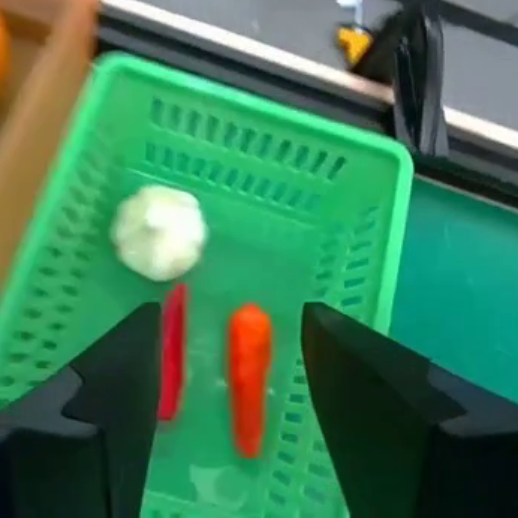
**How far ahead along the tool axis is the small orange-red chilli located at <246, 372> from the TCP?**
approximately 6.1 centimeters

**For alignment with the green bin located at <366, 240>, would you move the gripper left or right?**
right

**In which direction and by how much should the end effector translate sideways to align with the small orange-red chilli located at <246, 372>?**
right 0.8 centimeters

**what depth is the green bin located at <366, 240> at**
approximately 17.5 centimeters

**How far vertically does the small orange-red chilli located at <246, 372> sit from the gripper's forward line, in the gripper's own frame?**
down 5.5 centimeters

